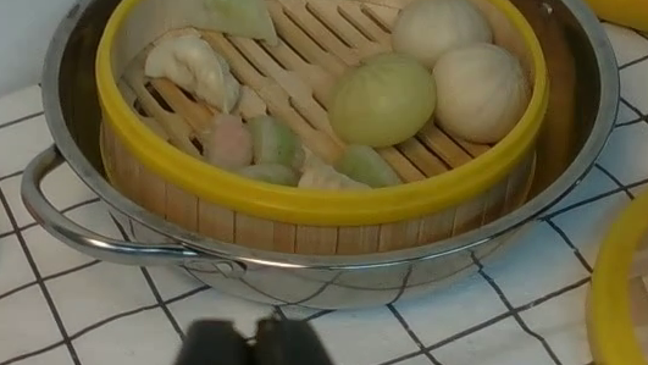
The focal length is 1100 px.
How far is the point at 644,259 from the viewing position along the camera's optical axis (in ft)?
1.70

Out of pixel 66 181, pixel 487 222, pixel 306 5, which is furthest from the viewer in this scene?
pixel 306 5

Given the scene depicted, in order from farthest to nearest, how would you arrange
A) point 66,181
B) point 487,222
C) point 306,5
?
point 306,5, point 66,181, point 487,222

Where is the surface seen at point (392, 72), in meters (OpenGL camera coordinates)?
(0.032, 0.052, -0.521)

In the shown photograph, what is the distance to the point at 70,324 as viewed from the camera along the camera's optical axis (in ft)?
1.63

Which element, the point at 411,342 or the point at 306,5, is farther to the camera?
the point at 306,5

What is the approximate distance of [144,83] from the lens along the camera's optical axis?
1.788 ft

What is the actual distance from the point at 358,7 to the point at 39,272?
23.0cm

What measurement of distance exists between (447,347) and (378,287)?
1.87 inches

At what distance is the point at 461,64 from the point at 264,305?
0.481 ft

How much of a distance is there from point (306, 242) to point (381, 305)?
0.07 meters

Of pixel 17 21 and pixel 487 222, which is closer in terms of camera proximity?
pixel 487 222

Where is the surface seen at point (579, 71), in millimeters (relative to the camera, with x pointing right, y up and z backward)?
(121, 53, -538)

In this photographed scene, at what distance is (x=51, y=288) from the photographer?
0.51 meters

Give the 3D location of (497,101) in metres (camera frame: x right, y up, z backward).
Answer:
(0.079, 0.037, -0.516)

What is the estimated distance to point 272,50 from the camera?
1.924 ft

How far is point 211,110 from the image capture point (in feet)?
1.77

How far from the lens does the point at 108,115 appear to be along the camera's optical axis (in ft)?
1.57

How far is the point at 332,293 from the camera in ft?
1.56

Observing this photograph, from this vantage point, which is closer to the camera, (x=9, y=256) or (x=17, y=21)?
(x=9, y=256)

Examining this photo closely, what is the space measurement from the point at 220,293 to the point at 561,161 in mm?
165

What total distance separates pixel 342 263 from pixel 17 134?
22.9cm

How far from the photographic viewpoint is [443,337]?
50.1 centimetres
